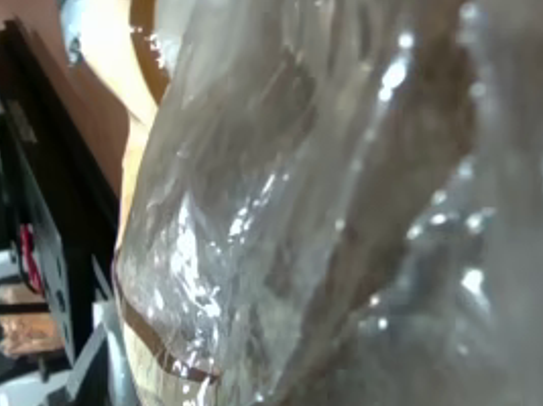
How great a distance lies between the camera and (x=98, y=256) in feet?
0.753

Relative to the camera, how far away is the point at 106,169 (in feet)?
0.879

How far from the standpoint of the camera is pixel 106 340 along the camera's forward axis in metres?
0.217

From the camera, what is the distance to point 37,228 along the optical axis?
0.267 m

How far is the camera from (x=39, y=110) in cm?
31.1

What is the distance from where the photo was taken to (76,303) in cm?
23.5

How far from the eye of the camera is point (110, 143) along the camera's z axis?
257 millimetres

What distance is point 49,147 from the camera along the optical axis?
0.914ft
